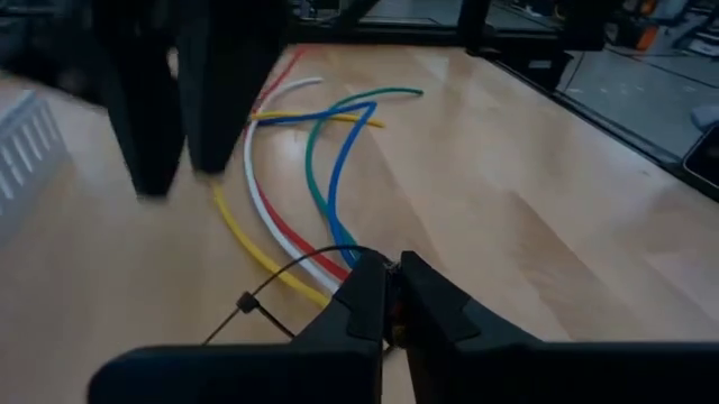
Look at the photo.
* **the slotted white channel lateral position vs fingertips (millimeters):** 216 left
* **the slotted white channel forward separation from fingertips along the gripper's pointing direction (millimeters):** 126
